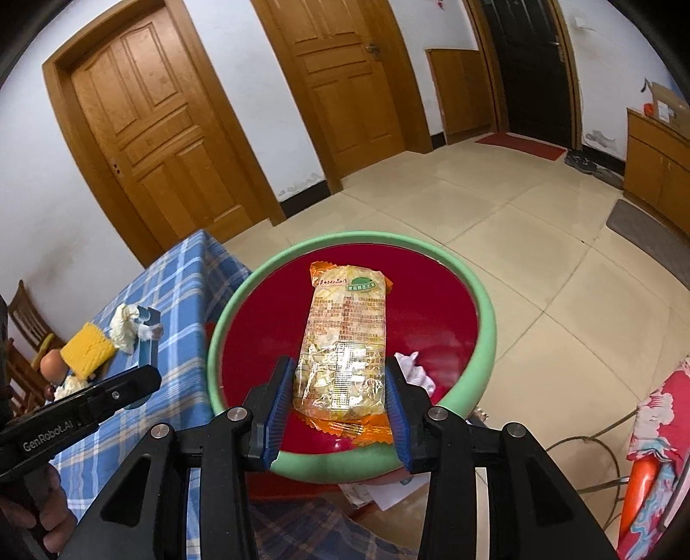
The surface at (257, 132) is at a depth of 1294 millimeters.
The distance from the camera to the surface at (419, 309) comes out to 300 millimeters.
The estimated distance from the surface at (472, 386) to the surface at (455, 99) is 2464 millimeters.
The surface at (472, 386) sits 124 millimeters from the camera.
The distance from the camera to the surface at (407, 486) is 283 millimeters.
Seen from the camera, the surface at (455, 99) lies at a depth of 1648 millimeters.
Relative to the camera, the surface at (549, 381) sits at a depth of 523 millimeters.
The surface at (407, 486) and the surface at (549, 381) sit about 530 millimeters from each other.
